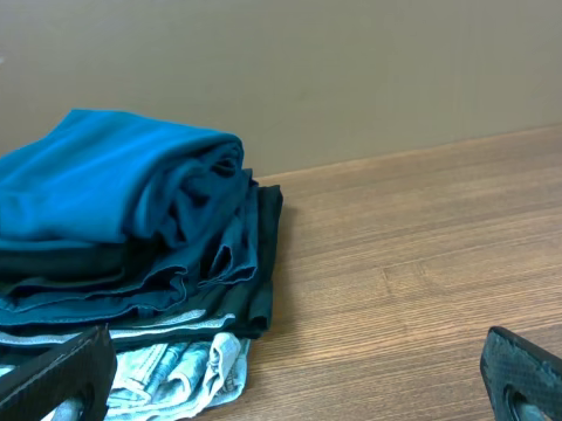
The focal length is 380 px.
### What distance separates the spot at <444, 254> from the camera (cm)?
Close to 37 centimeters.

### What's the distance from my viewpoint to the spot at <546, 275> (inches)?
Depth: 13 inches.

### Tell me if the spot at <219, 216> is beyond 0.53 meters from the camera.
No.

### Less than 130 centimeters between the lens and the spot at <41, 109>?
Yes.

